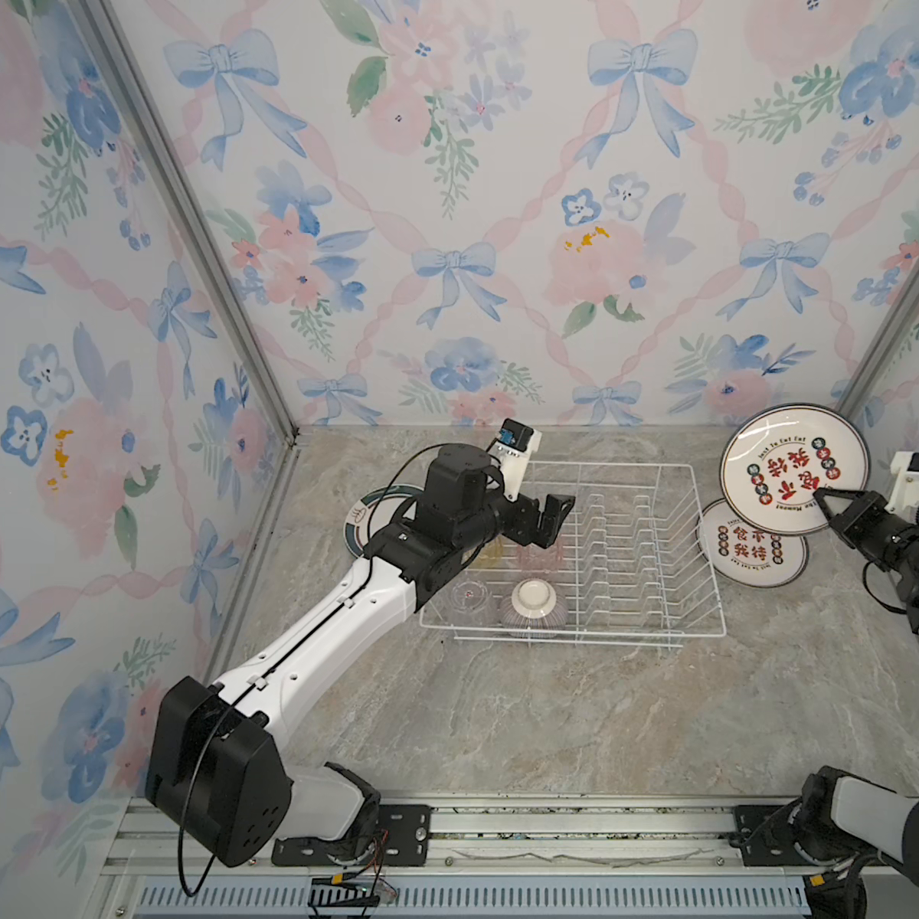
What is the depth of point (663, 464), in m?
1.175
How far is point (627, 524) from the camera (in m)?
1.074
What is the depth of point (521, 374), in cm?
116.2
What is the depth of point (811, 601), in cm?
97.6
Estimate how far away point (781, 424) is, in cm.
85.7
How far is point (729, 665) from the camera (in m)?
0.911
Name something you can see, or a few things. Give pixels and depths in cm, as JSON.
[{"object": "clear glass cup", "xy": [469, 595], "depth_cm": 86.1}, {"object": "white wire dish rack", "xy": [628, 560], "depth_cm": 102.5}, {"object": "striped ceramic bowl", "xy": [534, 599], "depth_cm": 89.3}]
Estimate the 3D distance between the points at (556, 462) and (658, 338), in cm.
31.4
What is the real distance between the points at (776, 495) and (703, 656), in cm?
28.4
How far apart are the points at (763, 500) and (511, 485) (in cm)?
40.0
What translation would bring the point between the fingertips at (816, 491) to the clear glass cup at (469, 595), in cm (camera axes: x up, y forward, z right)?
-15.7, 5.5, -49.6
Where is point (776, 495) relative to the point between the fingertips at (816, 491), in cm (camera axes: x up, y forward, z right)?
-0.7, 2.9, -4.5
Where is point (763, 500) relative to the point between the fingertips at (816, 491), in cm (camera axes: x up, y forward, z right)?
-1.4, 3.6, -6.0
